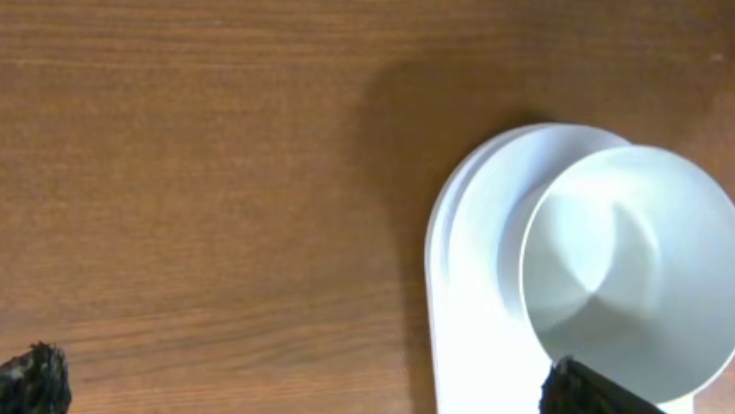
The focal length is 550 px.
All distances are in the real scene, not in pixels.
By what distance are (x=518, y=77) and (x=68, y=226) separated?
278 mm

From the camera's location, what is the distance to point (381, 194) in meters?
0.326

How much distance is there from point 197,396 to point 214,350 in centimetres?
2.6

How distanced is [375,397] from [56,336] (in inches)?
7.05

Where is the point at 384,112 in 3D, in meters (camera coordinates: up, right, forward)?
(0.056, 0.009, 0.328)

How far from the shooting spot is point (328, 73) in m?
0.321

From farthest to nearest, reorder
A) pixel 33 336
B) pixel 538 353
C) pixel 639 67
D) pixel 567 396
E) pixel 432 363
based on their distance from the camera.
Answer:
pixel 639 67 → pixel 432 363 → pixel 33 336 → pixel 538 353 → pixel 567 396

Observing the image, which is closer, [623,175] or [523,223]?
[523,223]

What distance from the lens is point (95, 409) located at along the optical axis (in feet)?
0.932

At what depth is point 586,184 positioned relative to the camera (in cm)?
30.4

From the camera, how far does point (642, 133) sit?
369 millimetres

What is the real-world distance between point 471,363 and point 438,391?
2.4cm

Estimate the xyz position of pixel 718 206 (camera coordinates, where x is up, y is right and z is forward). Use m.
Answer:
(0.001, 0.168, 0.280)

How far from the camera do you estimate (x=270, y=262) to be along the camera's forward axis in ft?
1.015

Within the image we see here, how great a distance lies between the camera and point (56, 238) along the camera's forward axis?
0.282 meters

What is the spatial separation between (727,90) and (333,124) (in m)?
0.268

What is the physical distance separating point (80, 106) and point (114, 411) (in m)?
0.167

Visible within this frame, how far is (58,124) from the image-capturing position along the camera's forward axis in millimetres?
284

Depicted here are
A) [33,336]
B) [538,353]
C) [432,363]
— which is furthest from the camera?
[432,363]

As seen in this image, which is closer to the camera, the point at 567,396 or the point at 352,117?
the point at 567,396

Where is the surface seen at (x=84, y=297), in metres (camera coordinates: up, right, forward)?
(-0.049, -0.153, 0.284)

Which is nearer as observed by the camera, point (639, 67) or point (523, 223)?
point (523, 223)

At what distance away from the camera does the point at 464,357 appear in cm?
30.9
